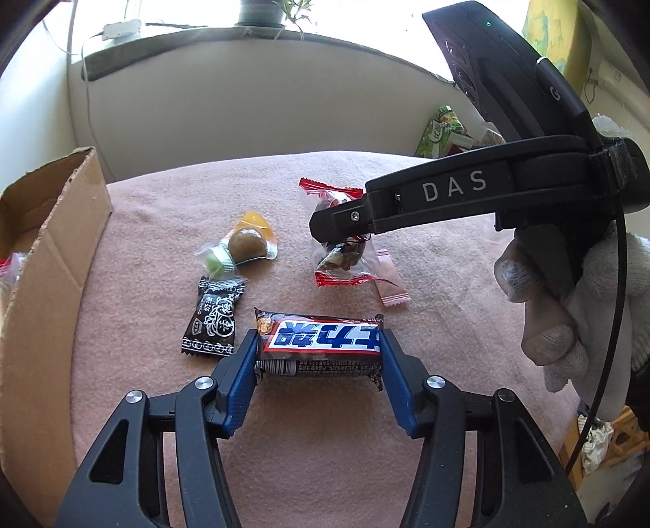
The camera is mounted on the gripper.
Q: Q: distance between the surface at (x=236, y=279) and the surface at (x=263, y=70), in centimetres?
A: 60.3 cm
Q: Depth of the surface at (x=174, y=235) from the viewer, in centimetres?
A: 16.2 cm
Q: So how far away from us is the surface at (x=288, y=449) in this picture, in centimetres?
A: 9.3 cm
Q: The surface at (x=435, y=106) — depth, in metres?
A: 0.733 m
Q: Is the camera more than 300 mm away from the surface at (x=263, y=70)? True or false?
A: true
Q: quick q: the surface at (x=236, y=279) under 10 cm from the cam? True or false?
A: false
